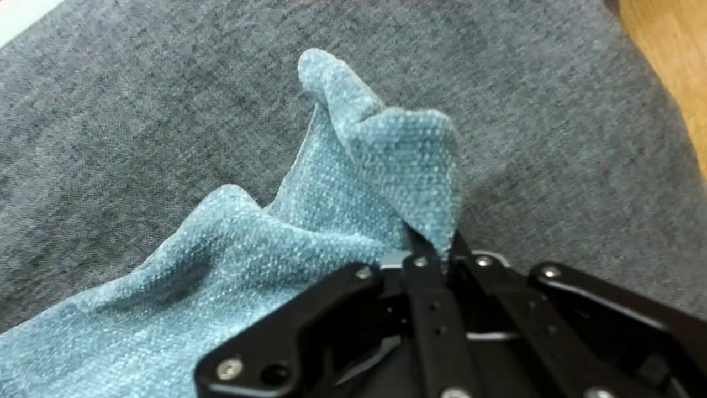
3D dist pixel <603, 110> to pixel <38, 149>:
41.6 cm
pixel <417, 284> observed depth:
11.3 cm
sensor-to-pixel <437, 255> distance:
14.0 cm
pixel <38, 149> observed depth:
27.1 cm
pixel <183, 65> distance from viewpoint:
28.6 cm
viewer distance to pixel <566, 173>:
32.0 cm
